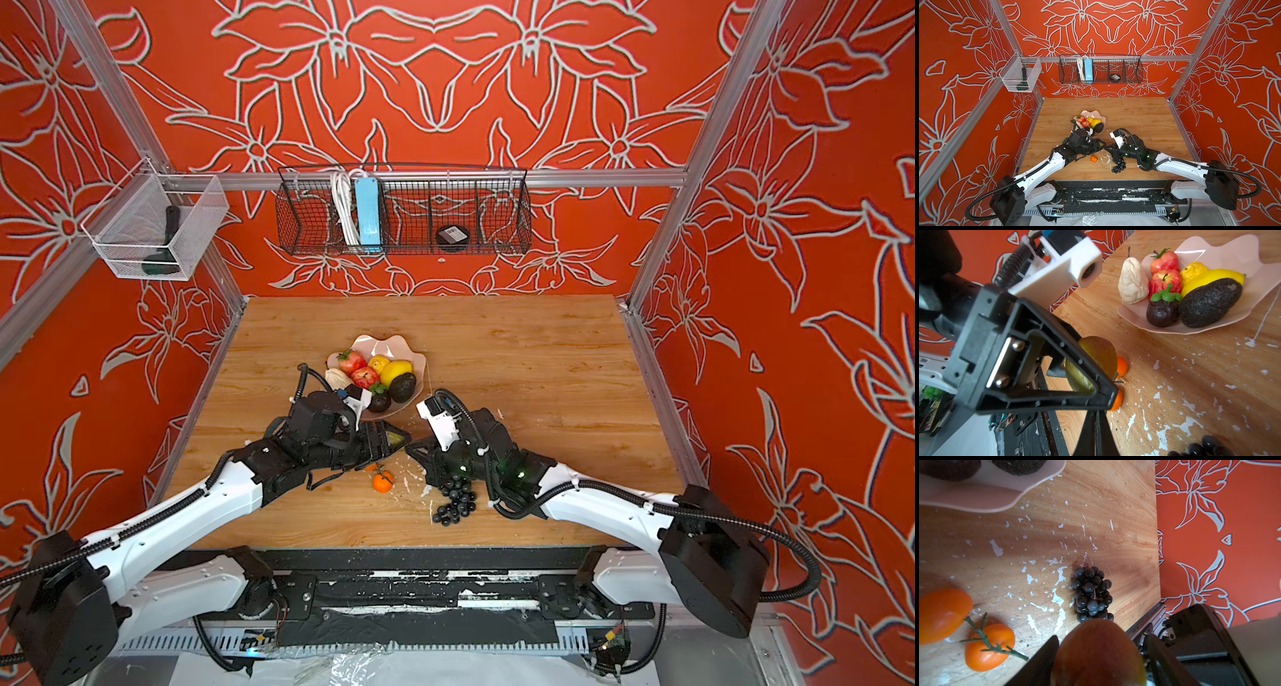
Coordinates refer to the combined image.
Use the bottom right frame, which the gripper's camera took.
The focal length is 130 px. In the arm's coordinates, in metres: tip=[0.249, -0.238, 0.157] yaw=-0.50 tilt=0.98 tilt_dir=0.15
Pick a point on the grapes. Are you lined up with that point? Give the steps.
Grapes: pixel (1091, 592)
Spot straight below the gripper: (1028, 609)
Error right in the image ≈ 0.090 m
Error up in the image ≈ 0.018 m
Image right, in the arm's axes = (cos(yaw), sin(yaw)) = (cos(-0.50), sin(-0.50)) = (0.878, -0.479)
Image up, in the arm's axes = (-sin(yaw), cos(yaw)) = (0.479, 0.878)
Move = error right * image right + error up * image up = 0.090 * (0.878, -0.479) + 0.018 * (0.479, 0.878) = (0.088, -0.027) m
Target = tip + move = (0.249, -0.238) + (0.088, -0.027) = (0.337, -0.265) m
Length of the move = sqrt(0.088^2 + (-0.027)^2) = 0.092 m
Lined up (within 0.02 m)? 0.092 >= 0.02, so no
